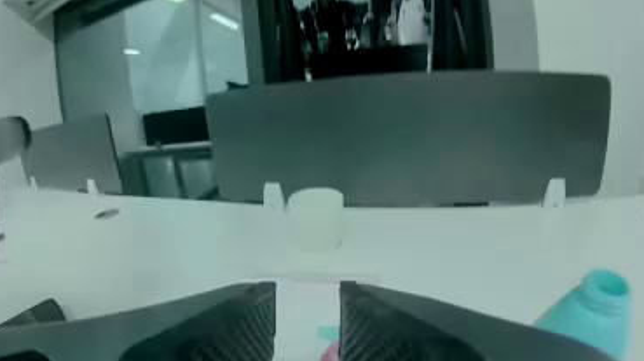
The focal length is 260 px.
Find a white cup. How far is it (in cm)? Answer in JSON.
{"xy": [318, 215], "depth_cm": 34.7}
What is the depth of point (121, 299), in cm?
28.4
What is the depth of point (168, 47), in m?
1.229
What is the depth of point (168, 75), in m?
1.284
